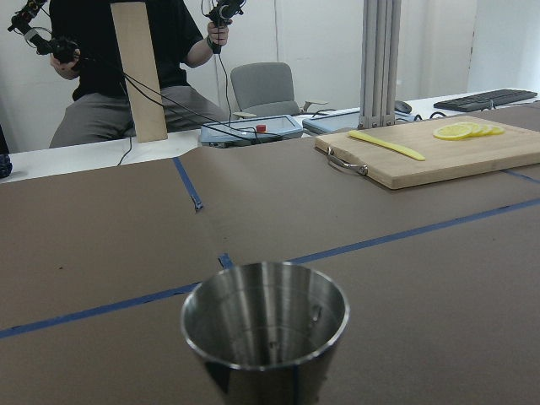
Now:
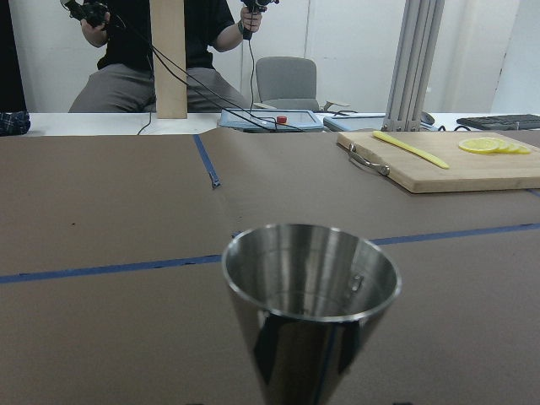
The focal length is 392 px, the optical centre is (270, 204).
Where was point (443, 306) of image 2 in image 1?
[428, 302]
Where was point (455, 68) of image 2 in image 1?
[426, 53]
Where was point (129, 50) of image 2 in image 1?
[102, 78]
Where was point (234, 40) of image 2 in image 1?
[204, 54]
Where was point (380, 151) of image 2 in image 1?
[357, 151]
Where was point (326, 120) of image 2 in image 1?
[305, 122]
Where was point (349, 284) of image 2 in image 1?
[310, 314]
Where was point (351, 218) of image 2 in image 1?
[333, 223]
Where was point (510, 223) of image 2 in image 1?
[489, 207]
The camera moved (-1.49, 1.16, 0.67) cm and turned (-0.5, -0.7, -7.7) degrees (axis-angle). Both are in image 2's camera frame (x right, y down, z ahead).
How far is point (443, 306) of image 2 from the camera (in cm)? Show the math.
In image 1: (428, 302)
Lens distortion: small
With the camera's turn undone = (428, 302) rotated by (0.5, 0.7, 7.7) degrees = (419, 319)
Parallax in x = 419 - 443 = -24 px
Pixels from centre = 419 - 270 = 149 px
Depth = (focal length * move right - pixels from centre * move ahead) / parallax = (392 * (-1.49) - 149 * 0.67) / (-24) = (-584.08 - 99.83) / (-24) = -683.91 / (-24) = 28.5 cm
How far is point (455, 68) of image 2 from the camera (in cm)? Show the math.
In image 1: (426, 53)
Lens distortion: small
With the camera's turn undone = (426, 53) rotated by (0.5, 0.7, 7.7) degrees = (451, 71)
Parallax in x = 451 - 455 = -4 px, too small to triangulate
Estimated depth: about 257.6 cm
